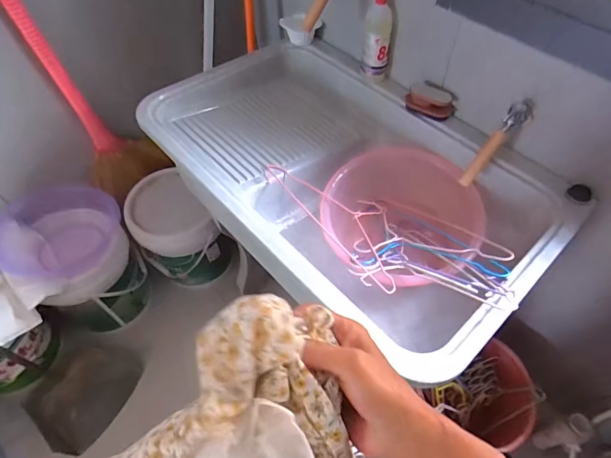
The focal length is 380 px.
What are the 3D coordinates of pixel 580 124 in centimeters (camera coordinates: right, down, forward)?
(53.0, -20.2, 69.3)

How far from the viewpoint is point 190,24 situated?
1183 mm

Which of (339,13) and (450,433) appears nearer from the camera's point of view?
(450,433)

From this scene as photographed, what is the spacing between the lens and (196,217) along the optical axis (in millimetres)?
1233

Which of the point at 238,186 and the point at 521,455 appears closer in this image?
the point at 238,186

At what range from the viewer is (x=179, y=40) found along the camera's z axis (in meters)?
1.196

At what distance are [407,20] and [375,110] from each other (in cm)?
22.1

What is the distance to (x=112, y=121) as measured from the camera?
123.6 centimetres

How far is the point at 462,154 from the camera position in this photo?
33.86 inches

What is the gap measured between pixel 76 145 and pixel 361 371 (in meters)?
1.199

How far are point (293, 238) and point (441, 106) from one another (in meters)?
0.468

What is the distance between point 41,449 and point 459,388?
1218mm

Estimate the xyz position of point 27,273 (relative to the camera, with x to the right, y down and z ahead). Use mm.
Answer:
(-778, 125, 1164)

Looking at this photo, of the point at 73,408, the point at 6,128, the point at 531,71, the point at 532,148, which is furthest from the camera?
the point at 73,408

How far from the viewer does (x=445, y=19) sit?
79.4 centimetres

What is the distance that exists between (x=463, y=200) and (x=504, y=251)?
0.608 ft

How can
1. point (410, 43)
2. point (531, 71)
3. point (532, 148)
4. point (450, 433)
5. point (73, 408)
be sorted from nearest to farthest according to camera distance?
point (450, 433)
point (531, 71)
point (532, 148)
point (410, 43)
point (73, 408)

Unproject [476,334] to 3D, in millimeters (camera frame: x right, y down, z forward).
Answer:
(269, 165, 579)

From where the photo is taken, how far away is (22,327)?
1.120m

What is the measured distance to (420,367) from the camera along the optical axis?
55.9 centimetres

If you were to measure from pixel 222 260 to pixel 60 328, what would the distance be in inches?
21.73

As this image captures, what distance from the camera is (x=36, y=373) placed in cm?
123.9
